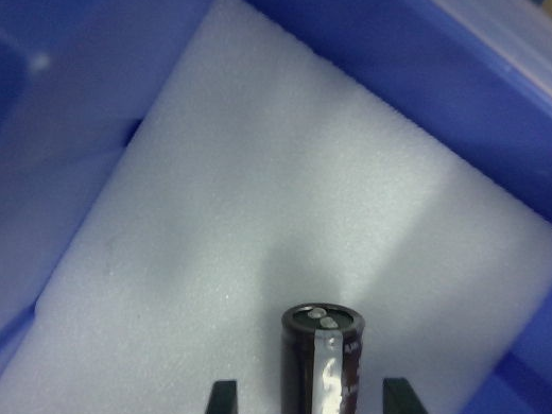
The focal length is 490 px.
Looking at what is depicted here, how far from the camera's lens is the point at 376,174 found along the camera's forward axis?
0.673 ft

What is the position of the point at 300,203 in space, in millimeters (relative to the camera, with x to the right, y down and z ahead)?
(10, -2, 205)

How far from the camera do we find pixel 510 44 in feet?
0.463

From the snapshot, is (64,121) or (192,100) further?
(192,100)

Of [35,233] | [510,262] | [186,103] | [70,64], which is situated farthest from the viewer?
[510,262]

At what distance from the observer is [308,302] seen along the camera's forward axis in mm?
213

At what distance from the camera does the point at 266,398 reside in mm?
221

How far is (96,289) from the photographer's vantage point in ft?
0.672

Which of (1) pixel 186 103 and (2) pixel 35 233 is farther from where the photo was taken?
(1) pixel 186 103

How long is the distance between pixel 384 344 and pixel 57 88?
0.174 meters

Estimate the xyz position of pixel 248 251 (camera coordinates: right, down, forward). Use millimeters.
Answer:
(-11, 19, 207)

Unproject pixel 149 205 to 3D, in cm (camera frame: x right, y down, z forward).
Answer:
(-5.2, -0.1, 20.1)

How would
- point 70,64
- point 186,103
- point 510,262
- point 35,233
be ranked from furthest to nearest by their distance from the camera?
1. point 510,262
2. point 186,103
3. point 35,233
4. point 70,64

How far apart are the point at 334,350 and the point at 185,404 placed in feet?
0.261

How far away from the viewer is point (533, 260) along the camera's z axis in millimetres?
218

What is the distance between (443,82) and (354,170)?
0.053 m

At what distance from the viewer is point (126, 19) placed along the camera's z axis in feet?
0.380

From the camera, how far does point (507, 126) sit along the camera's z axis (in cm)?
16.7

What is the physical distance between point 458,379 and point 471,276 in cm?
5.0

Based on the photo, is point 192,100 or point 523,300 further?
point 523,300

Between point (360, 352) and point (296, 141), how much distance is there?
3.47 inches

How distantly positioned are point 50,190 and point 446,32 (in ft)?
0.393

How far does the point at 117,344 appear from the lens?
0.210 metres
